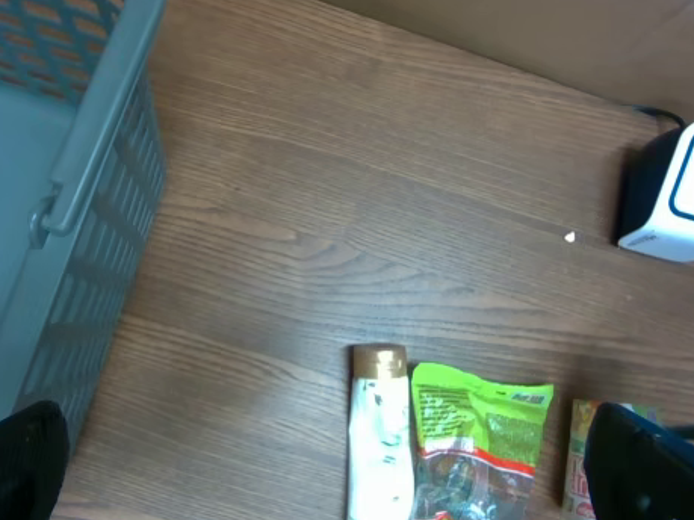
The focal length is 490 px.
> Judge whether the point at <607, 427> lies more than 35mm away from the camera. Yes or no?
yes
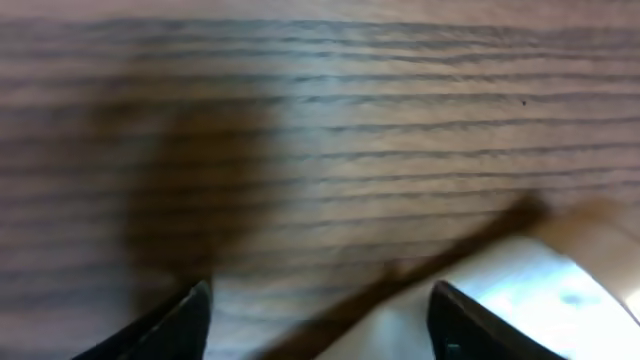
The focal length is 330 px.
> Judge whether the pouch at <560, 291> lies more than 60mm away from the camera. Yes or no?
yes
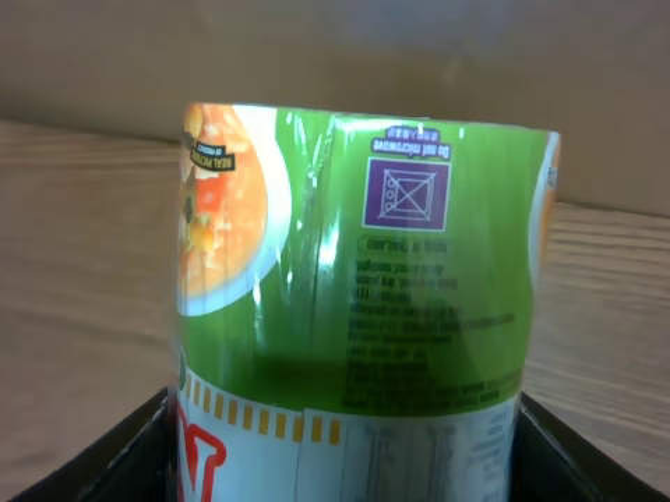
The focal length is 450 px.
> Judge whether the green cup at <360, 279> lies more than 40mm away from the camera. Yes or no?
yes
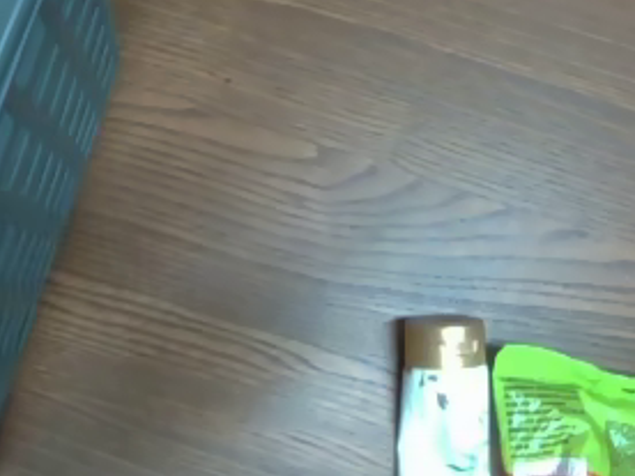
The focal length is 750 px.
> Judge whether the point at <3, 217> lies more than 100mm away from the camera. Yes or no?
yes
